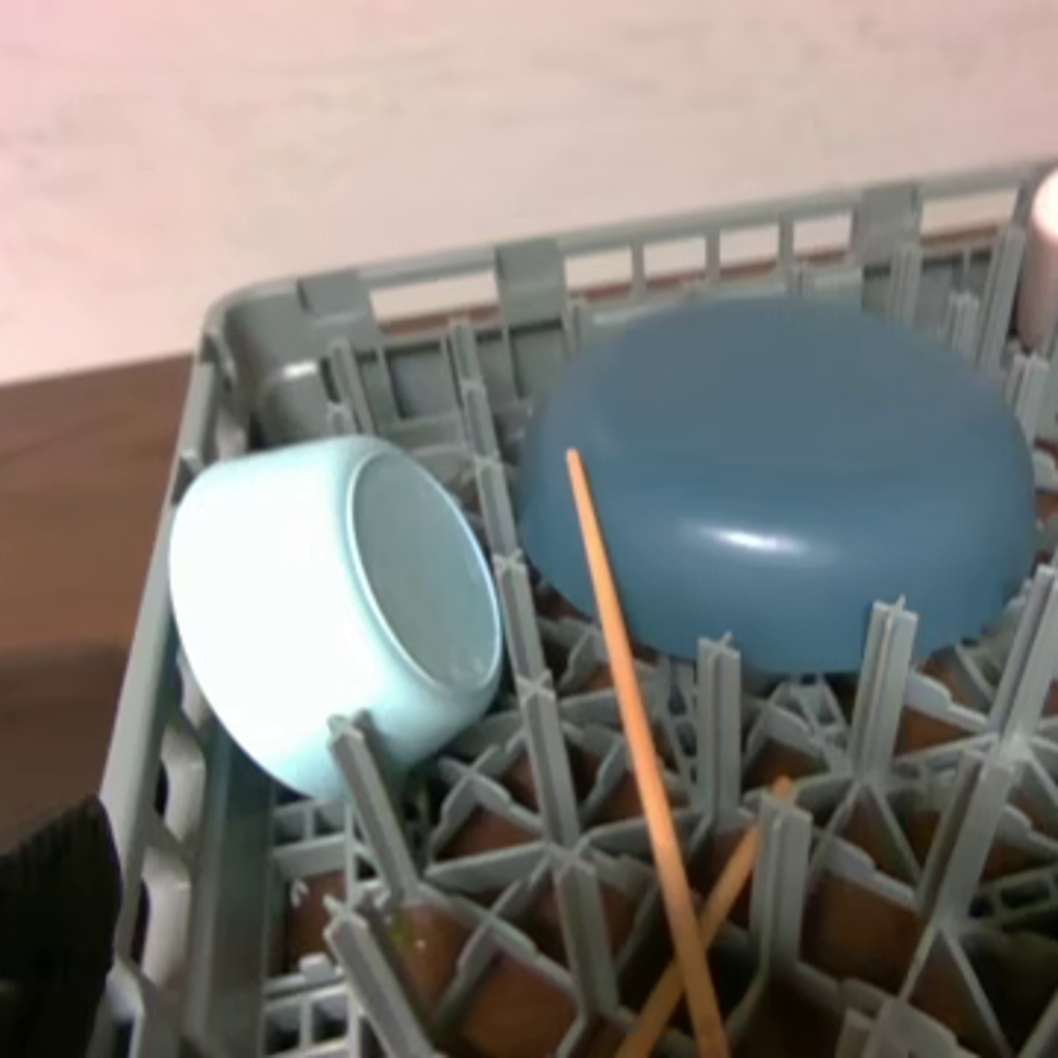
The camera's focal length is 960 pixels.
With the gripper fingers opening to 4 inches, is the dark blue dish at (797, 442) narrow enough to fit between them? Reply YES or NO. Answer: NO.
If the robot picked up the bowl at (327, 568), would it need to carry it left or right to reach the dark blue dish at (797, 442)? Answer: Right.
